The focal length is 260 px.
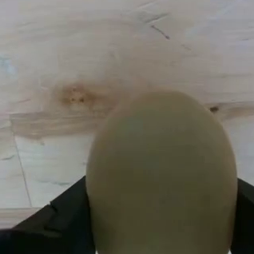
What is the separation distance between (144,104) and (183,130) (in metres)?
0.01

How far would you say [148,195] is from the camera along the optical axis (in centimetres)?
6.7

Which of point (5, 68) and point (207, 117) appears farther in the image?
point (5, 68)

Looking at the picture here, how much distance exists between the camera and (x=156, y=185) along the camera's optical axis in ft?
0.22

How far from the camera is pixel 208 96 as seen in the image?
0.10 m

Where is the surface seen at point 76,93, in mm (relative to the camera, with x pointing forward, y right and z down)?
(105, -20, -13)

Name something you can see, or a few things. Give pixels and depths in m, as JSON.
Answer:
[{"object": "brown-green oval fruit", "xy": [159, 181], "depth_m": 0.066}]

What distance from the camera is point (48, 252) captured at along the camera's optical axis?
5.2cm

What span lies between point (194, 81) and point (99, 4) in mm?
45

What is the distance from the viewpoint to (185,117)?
0.07m

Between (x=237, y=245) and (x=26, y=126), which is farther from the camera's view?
(x=26, y=126)

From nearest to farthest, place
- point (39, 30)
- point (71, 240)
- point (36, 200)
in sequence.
point (71, 240)
point (39, 30)
point (36, 200)

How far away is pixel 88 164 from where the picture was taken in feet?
0.24

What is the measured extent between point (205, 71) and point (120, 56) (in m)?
0.03

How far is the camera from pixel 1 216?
0.13 meters

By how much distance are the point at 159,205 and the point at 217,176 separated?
0.02 m

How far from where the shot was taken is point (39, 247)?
0.161ft

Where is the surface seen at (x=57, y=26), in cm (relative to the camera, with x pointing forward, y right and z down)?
(9.7, -2.6, -3.7)
